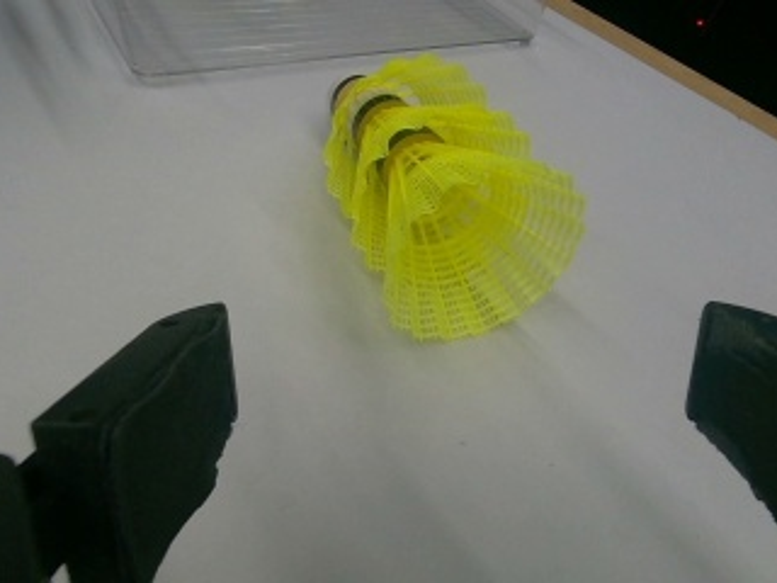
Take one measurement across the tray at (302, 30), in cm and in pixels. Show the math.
Physical size ≈ 25.0 cm
Edge pixels: (112, 41), (530, 41)
Size in pixels = 530 - 112 = 418 px
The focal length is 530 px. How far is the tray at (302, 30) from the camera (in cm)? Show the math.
Depth = focal length · physical size / size in pixels = 530 · 25.0 / 418 = 31.7 cm
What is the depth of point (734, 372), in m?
0.082
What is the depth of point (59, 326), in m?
0.151
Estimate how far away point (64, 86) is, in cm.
22.7
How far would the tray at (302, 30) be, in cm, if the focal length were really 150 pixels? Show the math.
Depth = focal length · physical size / size in pixels = 150 · 25.0 / 418 = 9.0 cm
